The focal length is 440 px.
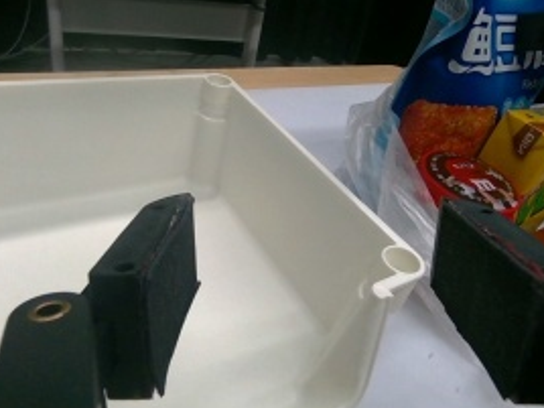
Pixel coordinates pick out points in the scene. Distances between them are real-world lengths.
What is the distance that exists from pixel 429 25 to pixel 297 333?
0.202 metres

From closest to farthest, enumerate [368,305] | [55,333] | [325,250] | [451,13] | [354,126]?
[55,333] → [368,305] → [325,250] → [451,13] → [354,126]

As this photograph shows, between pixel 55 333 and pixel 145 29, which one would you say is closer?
pixel 55 333

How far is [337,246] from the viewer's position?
224mm

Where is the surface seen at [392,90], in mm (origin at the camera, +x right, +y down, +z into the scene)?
(81, -76, 295)

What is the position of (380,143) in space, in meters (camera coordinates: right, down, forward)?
(0.068, -0.038, 0.278)

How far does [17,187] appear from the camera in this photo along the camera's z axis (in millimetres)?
254

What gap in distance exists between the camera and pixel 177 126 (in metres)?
0.291

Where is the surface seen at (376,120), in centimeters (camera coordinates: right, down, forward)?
(6.8, -5.4, 28.6)

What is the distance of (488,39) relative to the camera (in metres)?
0.263

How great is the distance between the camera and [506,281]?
0.247ft

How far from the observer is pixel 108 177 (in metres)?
0.284

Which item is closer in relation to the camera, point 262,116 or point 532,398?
point 532,398

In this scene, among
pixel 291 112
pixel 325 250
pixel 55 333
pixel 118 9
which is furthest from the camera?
pixel 118 9

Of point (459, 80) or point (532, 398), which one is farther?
point (459, 80)

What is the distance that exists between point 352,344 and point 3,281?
179 mm

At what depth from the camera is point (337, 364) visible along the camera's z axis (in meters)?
0.194

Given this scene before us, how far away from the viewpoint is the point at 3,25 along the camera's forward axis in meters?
1.656

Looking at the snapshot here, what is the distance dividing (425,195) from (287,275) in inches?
3.63

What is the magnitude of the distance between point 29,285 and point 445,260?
0.698 ft

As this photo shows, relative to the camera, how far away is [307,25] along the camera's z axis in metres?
2.321

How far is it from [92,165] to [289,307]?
149 millimetres

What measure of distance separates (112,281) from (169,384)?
0.154 m
